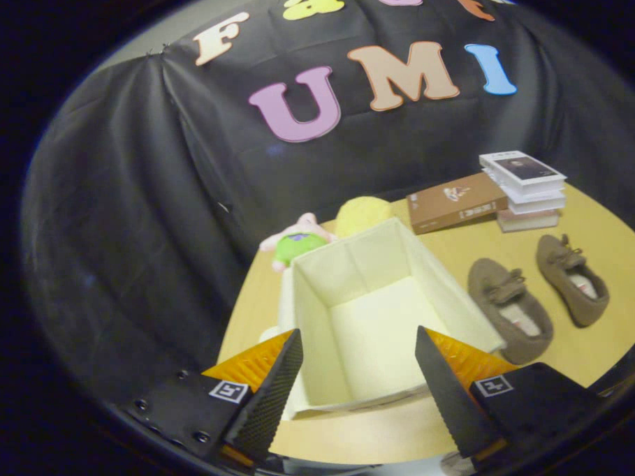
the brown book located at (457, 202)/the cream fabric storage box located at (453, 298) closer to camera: The cream fabric storage box
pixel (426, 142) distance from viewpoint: 69.5 centimetres
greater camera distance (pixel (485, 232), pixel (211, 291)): Pixel (211, 291)
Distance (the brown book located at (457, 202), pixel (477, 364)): 52.8 centimetres
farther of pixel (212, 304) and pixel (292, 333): Pixel (212, 304)
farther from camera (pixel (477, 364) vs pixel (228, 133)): Pixel (228, 133)
